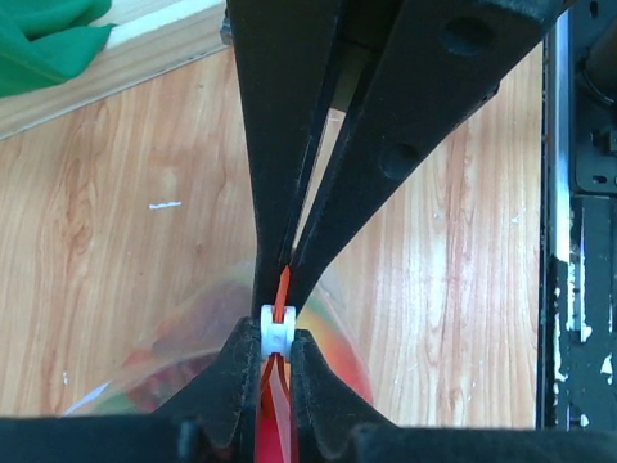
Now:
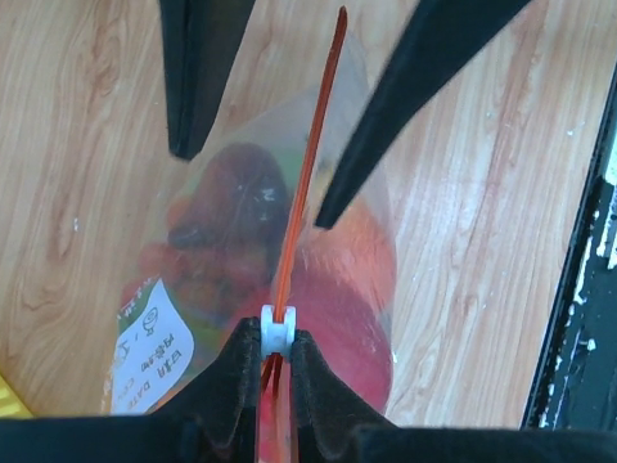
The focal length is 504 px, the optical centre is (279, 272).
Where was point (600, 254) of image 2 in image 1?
[571, 328]
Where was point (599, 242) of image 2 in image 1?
[567, 317]
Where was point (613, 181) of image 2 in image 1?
[565, 258]
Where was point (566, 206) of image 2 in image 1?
[526, 288]
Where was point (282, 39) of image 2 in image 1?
[235, 178]
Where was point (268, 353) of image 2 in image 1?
on the gripper
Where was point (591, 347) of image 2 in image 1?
[585, 423]
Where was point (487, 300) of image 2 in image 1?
[471, 391]
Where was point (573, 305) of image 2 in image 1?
[556, 383]
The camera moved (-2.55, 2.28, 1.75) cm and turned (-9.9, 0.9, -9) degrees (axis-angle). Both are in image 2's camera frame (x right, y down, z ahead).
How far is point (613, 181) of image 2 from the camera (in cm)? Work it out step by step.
Match in image 1: (565, 258)
Lens distortion: small
Without the rotation = (565, 258) rotated by (9.9, -0.9, 9) degrees = (564, 215)
Disparity in x = 564 − 613 = -49 px
Pixels from centre = 564 − 279 = 285 px
Depth = (focal length × move right − pixels from centre × move ahead) ÷ disparity = (504 × (-2.55) − 285 × 1.75) ÷ (-49) = (-1285.2 − 498.75) ÷ (-49) = -1783.95 ÷ (-49) = 36.4 cm
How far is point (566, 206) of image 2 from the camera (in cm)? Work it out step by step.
Match in image 1: (526, 288)
Lens distortion: small
Without the rotation = (526, 288) rotated by (9.9, -0.9, 9) degrees = (518, 239)
Disparity in x = 518 − 566 = -48 px
Pixels from centre = 518 − 279 = 239 px
Depth = (focal length × move right − pixels from centre × move ahead) ÷ disparity = (504 × (-2.55) − 239 × 1.75) ÷ (-48) = (-1285.2 − 418.25) ÷ (-48) = -1703.45 ÷ (-48) = 35.5 cm
